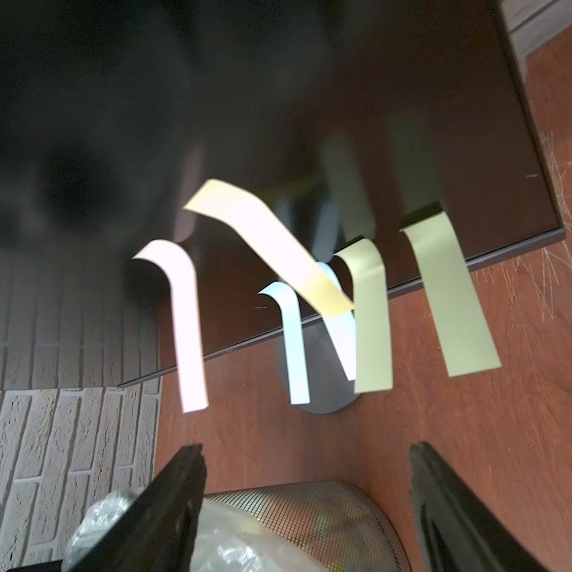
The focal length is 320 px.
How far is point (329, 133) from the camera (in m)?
0.103
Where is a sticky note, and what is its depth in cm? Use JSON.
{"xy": [222, 201], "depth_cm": 12.4}
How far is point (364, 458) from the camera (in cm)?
39.8
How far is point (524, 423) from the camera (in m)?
0.298
